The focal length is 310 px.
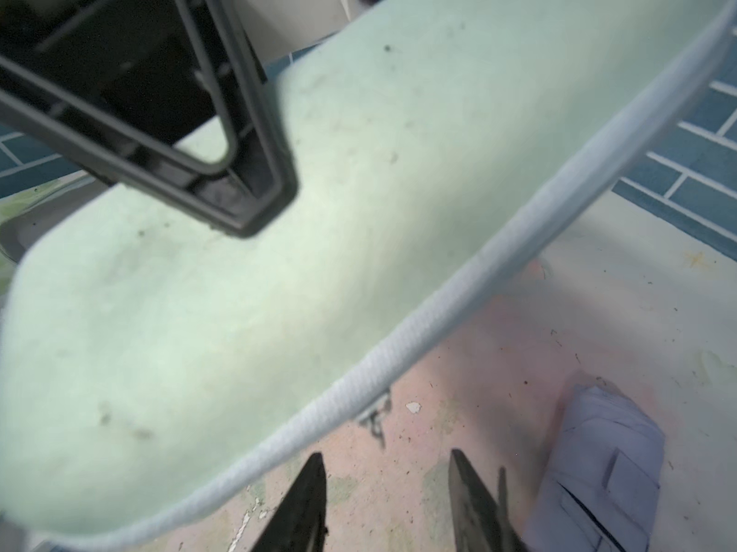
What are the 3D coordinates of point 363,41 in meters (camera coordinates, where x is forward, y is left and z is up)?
(0.082, 0.001, 0.057)

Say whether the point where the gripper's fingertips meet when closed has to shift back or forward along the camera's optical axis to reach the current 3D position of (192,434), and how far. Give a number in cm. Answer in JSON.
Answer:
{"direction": "back", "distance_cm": 3.4}

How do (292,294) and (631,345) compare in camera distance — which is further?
(631,345)

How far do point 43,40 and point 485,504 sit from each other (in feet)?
0.47

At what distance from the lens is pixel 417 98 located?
7.7 cm

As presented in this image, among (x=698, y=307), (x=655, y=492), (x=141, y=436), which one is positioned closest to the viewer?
(x=141, y=436)

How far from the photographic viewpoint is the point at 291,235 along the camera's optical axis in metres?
0.07

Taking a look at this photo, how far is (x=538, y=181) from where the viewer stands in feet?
0.22

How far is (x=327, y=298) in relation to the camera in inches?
2.64

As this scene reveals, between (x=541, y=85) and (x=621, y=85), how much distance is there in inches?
0.83

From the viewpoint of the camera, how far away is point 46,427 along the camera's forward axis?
6.2cm

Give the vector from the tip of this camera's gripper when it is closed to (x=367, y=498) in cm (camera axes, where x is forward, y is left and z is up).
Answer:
(14.1, 0.4, -10.7)

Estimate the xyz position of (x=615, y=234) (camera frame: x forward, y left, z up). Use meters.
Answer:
(0.388, -0.315, 0.049)

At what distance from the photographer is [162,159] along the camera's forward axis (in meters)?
0.08

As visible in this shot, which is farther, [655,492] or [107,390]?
[655,492]

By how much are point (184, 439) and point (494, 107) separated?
0.300 ft

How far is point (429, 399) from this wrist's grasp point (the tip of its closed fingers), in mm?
197

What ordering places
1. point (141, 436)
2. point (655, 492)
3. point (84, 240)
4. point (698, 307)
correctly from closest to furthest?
1. point (141, 436)
2. point (84, 240)
3. point (655, 492)
4. point (698, 307)

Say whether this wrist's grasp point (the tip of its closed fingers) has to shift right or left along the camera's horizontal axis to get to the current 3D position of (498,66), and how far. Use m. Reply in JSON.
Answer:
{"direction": "right", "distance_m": 0.026}

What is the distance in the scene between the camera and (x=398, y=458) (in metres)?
0.25

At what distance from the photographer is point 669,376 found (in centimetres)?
28.1

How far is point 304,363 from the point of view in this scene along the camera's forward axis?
0.06 meters

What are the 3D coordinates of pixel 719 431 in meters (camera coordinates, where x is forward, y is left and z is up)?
(0.251, -0.299, -0.124)

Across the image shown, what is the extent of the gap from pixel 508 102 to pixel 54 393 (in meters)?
0.11

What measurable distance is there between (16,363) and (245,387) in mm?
52

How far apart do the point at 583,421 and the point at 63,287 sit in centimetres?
30.4

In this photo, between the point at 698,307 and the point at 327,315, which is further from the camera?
the point at 698,307
